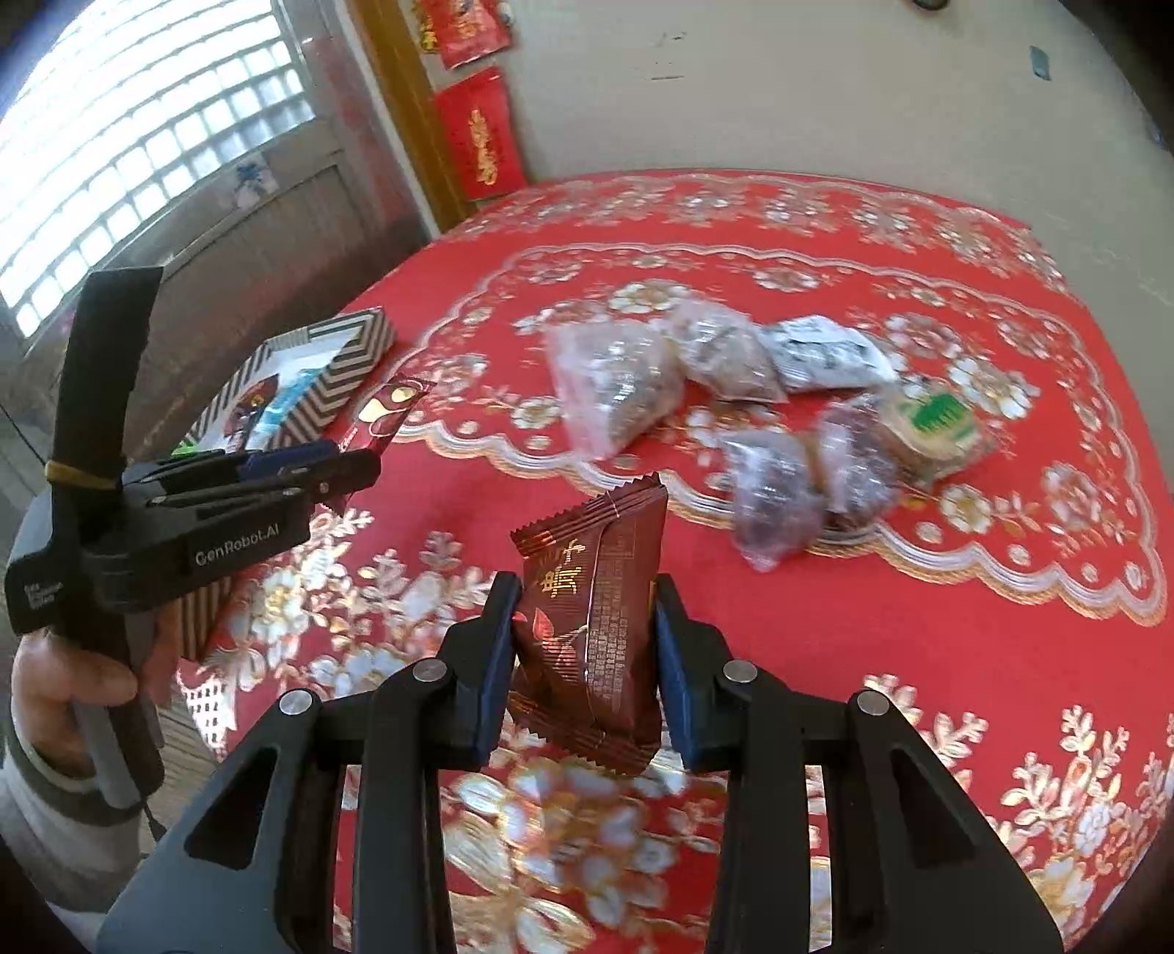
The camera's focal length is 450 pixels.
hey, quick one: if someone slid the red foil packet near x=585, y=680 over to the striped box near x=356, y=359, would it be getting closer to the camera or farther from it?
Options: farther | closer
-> farther
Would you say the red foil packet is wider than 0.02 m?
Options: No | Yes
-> Yes
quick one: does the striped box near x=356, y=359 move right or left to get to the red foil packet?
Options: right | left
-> right
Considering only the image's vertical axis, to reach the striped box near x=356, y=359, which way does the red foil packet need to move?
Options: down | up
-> up
